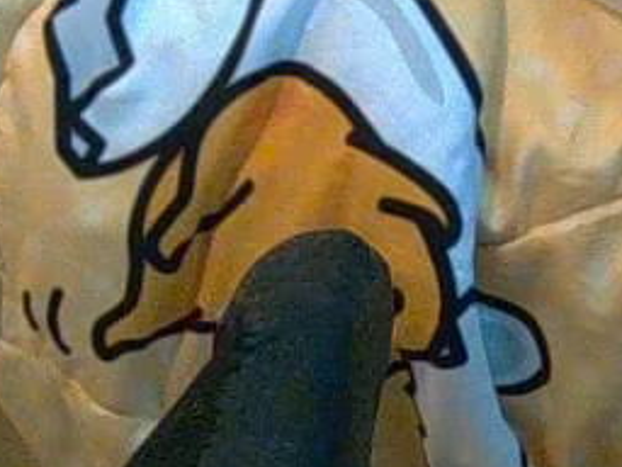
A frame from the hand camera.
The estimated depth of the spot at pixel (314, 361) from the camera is 7.7 centimeters.
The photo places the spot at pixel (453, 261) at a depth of 34.3 centimeters.
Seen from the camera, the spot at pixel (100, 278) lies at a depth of 39.5 centimeters.
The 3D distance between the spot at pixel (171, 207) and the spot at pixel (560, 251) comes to 14.6 centimeters.
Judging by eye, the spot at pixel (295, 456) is 6.7 centimeters from the camera.
